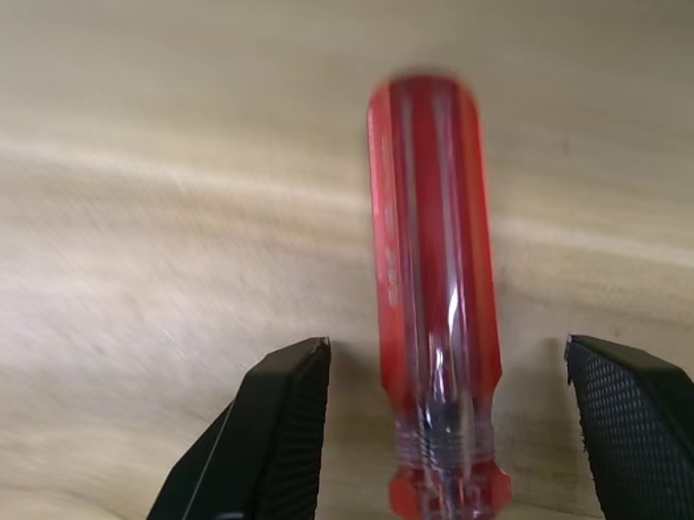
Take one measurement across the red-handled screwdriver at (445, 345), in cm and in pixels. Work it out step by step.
Physical size ~ 2.2 cm
Edges: (381, 350), (498, 342)
Apparent size = sqrt((498 - 381)**2 + (350 - 342)**2) = 117 px
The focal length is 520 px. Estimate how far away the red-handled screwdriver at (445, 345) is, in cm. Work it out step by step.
Distance = focal length * physical size / apparent size = 520 * 2.2 / 117 = 9.8 cm
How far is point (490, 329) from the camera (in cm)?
9.9
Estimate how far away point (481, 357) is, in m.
0.096
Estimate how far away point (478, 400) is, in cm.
9.5
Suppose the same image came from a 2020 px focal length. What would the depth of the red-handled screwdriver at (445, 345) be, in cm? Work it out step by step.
Distance = focal length * physical size / apparent size = 2020 * 2.2 / 117 = 38.0 cm
